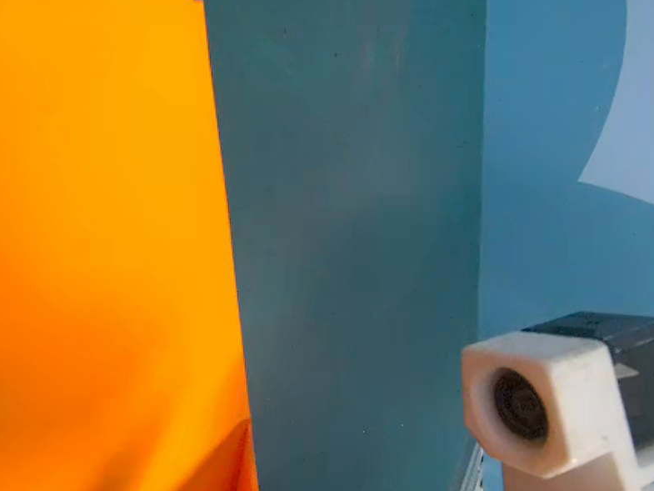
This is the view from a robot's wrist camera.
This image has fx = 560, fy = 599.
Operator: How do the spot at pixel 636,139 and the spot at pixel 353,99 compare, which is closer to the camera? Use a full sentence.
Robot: Comparing how far the spot at pixel 636,139 and the spot at pixel 353,99 are from the camera, the nearer is the spot at pixel 353,99.
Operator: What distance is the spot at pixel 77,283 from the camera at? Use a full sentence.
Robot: The distance from the camera to the spot at pixel 77,283 is 9.2 cm.
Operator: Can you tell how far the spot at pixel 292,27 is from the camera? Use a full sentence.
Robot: Seen from the camera, the spot at pixel 292,27 lies at a depth of 17.4 cm.
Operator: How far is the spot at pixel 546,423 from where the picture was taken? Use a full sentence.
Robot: The distance between the camera and the spot at pixel 546,423 comes out to 15.9 cm.
